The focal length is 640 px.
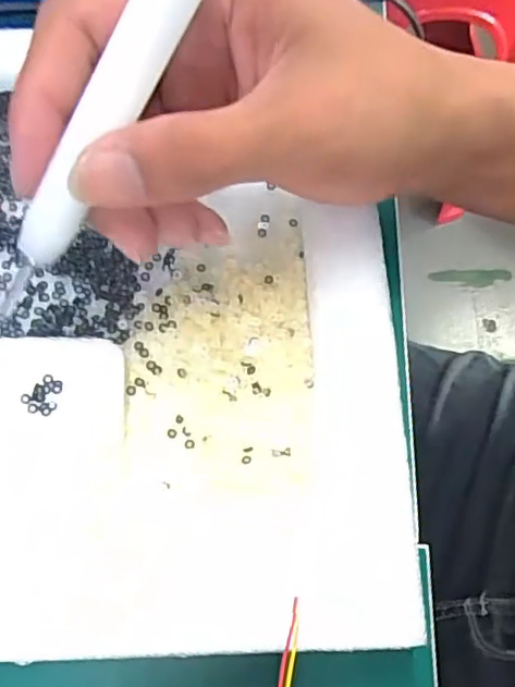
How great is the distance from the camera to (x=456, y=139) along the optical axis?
0.741 ft

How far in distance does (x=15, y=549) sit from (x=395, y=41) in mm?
198

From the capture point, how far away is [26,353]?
226 mm

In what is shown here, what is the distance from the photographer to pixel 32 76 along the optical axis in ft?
0.597

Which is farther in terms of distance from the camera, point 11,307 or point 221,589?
point 11,307

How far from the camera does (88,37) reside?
18.8 cm

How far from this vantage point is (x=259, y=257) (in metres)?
0.268

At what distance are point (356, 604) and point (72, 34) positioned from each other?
18.9cm

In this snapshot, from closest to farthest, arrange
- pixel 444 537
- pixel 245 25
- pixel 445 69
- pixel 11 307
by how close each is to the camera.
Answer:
1. pixel 245 25
2. pixel 445 69
3. pixel 11 307
4. pixel 444 537

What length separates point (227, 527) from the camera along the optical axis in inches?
8.60

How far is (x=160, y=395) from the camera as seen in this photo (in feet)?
0.776

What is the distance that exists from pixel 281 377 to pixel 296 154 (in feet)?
0.289

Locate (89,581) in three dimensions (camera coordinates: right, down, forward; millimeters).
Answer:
(-56, 79, 202)

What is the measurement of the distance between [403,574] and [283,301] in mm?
112

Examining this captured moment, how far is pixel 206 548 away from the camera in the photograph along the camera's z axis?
0.214m

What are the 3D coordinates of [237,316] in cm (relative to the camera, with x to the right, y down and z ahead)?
(-0.8, -1.0, 25.3)

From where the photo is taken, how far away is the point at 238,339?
250 millimetres

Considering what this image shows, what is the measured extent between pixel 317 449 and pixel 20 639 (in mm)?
120

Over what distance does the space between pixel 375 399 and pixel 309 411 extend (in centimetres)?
2.4

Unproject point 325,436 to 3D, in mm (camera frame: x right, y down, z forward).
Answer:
(24, 35, 234)

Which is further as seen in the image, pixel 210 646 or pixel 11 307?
pixel 11 307

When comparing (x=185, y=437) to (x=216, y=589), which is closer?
(x=216, y=589)

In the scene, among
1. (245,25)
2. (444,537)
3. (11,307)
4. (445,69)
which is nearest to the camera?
(245,25)
